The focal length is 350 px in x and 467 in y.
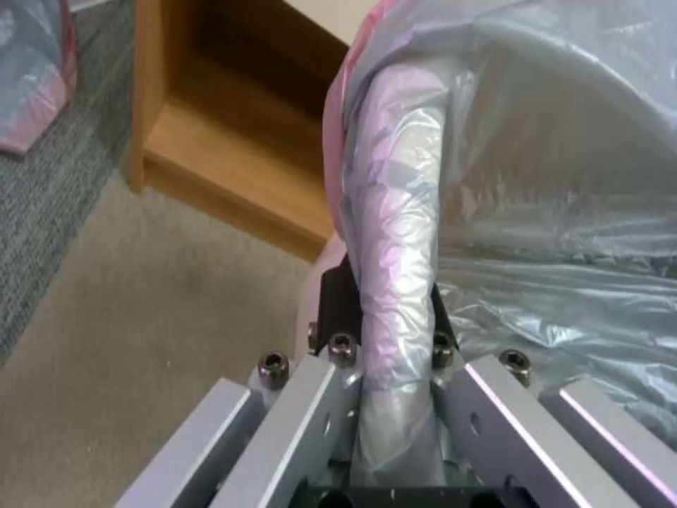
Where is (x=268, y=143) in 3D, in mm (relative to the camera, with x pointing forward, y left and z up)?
(530, 107, 128)

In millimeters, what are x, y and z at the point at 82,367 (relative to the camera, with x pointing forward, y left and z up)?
(361, 268, -89)

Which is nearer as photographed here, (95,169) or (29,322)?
(29,322)

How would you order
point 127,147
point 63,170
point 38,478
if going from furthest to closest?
1. point 127,147
2. point 63,170
3. point 38,478

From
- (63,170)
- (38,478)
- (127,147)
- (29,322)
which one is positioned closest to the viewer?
(38,478)

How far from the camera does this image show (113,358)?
37.7 cm

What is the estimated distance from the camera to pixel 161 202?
1.569 ft

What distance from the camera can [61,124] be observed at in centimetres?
45.7

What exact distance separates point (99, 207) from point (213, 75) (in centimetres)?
22.0

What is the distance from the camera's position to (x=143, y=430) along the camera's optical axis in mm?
364

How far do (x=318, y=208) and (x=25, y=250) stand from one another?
13.81 inches

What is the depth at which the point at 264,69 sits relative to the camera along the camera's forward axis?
601 mm

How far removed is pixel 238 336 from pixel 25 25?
0.383 meters

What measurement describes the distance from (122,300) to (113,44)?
0.349m

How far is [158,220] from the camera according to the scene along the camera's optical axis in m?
0.466

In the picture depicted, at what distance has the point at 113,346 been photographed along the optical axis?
382 millimetres

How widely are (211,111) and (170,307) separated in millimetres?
220

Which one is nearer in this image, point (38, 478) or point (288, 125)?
point (38, 478)

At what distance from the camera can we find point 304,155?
1.828 ft

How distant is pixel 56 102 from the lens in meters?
0.428

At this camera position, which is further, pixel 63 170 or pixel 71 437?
pixel 63 170

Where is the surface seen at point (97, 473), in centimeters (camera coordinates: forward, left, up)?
(33.2, 23.3, -15.8)

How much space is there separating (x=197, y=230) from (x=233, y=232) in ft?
0.167
